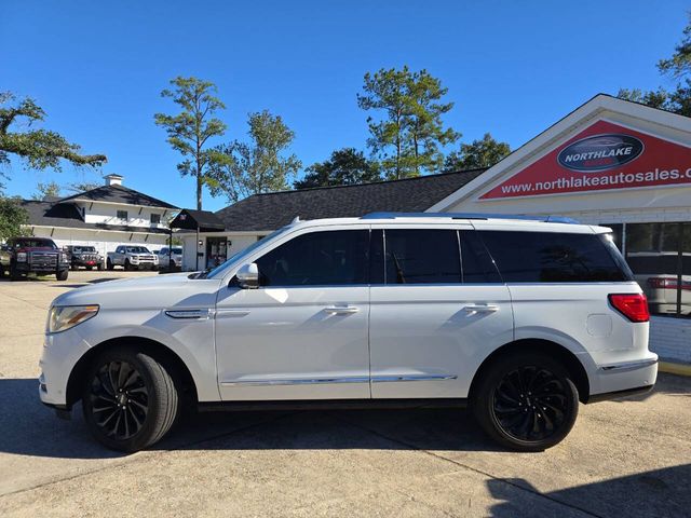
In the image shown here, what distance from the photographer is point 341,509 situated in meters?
3.18

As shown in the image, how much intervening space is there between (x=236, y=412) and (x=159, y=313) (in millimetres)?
1594

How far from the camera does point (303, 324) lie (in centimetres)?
399

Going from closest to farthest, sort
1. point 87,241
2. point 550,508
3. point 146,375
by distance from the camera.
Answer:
point 550,508
point 146,375
point 87,241

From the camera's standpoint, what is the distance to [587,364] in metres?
4.17

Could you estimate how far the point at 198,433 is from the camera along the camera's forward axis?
4.47 meters

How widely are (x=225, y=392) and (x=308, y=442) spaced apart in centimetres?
87

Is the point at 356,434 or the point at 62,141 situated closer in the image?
the point at 356,434

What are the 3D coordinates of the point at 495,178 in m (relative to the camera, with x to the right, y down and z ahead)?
(3.06, -1.65, 10.13)

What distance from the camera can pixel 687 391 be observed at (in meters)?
6.17

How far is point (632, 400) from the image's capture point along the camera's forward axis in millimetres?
5730

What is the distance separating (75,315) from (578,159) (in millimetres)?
8184

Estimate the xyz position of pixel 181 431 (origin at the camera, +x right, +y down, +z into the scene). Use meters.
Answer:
(-1.49, 1.57, 4.52)

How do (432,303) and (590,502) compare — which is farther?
(432,303)

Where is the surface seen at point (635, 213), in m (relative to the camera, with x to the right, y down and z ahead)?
(4.73, -0.75, 8.09)

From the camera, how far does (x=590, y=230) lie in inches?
176

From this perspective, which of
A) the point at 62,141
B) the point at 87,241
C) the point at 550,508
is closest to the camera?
the point at 550,508

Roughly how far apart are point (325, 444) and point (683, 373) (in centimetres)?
562

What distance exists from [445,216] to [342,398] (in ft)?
6.11

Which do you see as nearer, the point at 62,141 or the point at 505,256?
the point at 505,256

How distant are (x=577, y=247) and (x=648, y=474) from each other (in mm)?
1873

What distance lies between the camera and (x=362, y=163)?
49219 mm

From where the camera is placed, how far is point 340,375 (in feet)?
13.3
